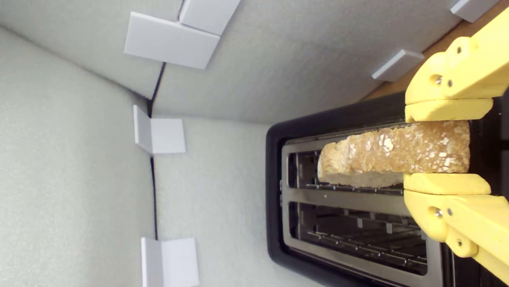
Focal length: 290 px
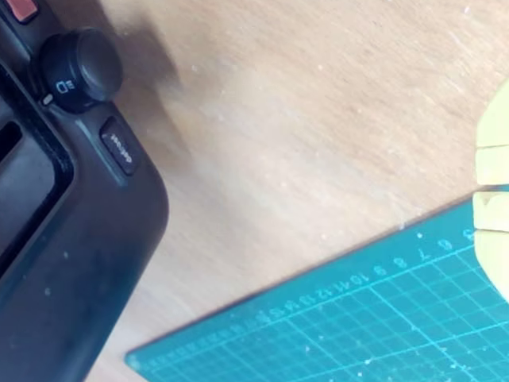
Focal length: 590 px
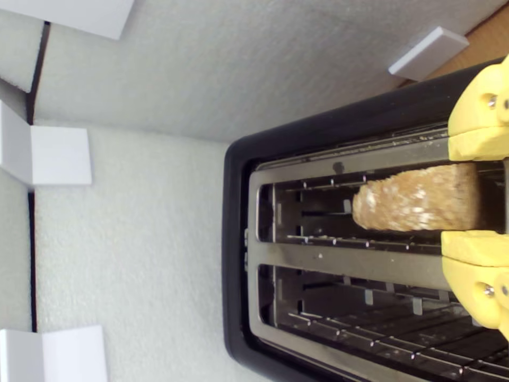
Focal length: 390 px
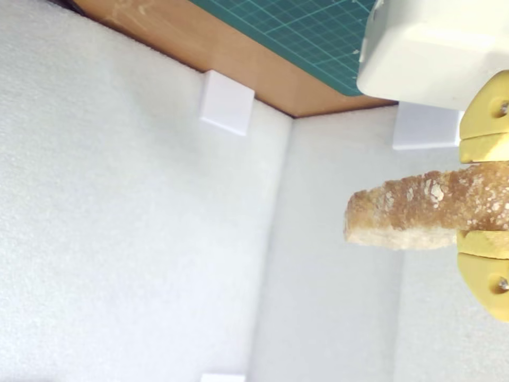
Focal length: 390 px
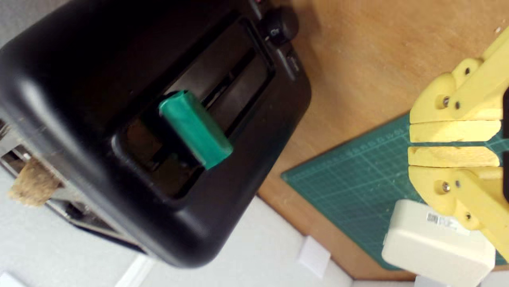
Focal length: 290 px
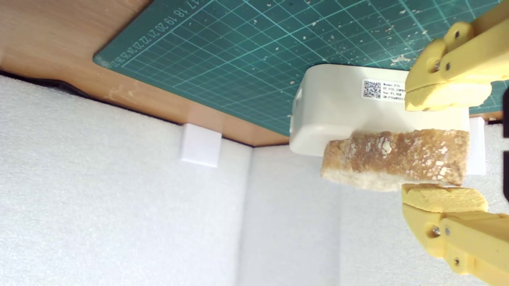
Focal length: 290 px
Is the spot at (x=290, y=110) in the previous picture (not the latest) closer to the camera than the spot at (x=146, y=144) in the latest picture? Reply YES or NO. YES
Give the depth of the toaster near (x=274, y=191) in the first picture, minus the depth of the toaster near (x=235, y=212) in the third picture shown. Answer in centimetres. 10.4 centimeters
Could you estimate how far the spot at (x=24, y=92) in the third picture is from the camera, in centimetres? 41.0 centimeters
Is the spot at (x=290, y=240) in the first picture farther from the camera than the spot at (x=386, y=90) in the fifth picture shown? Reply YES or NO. YES
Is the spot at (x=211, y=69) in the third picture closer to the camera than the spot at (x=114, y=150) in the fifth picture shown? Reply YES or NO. NO
